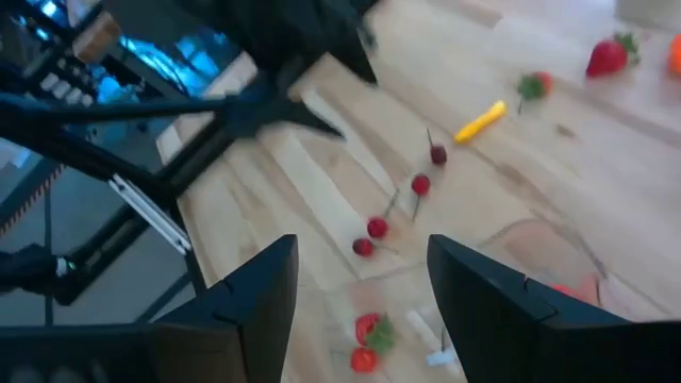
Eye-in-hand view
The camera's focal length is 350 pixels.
Forward distance along the gripper's axis, fingertips to the red strawberry seen at column 370, row 330, in cm?
Answer: about 16.3cm
Up or down relative to the camera picture to get the arm pointing at the red strawberry seen at column 370, row 330?
Answer: down
